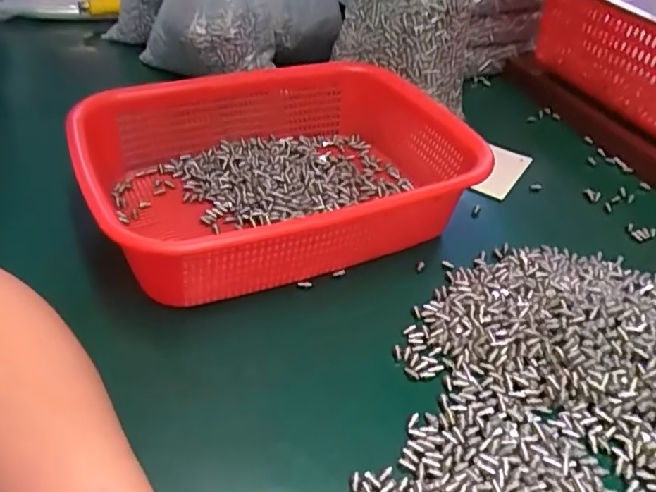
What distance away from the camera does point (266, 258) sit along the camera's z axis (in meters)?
0.36

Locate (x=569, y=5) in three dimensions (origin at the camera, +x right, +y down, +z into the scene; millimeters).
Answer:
(259, -258, 621)

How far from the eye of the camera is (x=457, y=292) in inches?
15.86

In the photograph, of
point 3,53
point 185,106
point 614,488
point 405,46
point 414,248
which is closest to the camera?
point 614,488

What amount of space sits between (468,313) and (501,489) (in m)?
0.12

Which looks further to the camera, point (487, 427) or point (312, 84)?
point (312, 84)

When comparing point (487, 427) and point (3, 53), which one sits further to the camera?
point (3, 53)

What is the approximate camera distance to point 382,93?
1.785 ft

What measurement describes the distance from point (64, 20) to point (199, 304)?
67.6 centimetres

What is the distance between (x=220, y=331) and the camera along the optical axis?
36.3cm

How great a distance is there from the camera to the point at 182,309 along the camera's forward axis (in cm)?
37.2

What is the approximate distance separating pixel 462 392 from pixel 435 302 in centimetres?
7.2

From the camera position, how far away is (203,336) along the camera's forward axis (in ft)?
1.17

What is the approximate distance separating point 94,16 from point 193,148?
0.45m

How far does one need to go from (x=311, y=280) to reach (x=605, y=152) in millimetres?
362

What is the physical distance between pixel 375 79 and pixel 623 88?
0.805ft

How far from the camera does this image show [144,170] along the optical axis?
1.607 feet

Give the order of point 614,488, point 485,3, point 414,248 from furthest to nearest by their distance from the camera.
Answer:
point 485,3
point 414,248
point 614,488

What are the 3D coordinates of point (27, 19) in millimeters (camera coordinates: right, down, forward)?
(-441, -333, 794)

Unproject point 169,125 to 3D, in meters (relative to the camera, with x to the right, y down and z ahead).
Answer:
(-0.141, -0.107, 0.490)

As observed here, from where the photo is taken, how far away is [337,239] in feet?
1.23

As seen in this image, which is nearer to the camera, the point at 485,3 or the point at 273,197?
the point at 273,197

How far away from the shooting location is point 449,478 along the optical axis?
0.970 ft
